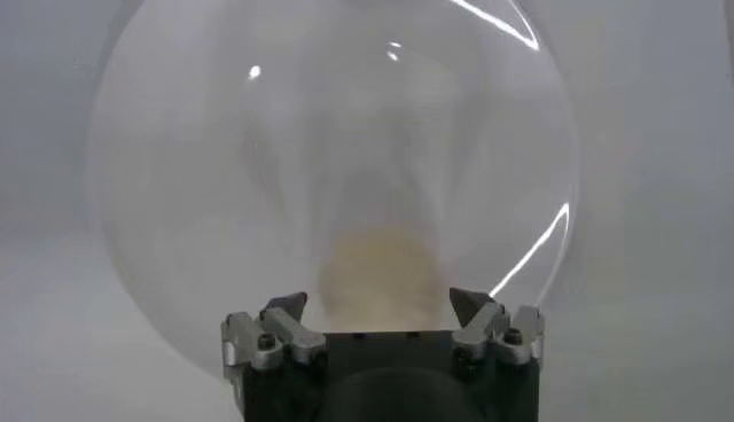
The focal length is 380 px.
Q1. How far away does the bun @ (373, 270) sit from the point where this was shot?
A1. 26.4cm

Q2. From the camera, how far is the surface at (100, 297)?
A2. 24.9cm

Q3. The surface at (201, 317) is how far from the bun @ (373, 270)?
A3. 11.8cm

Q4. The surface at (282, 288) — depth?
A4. 25.7cm

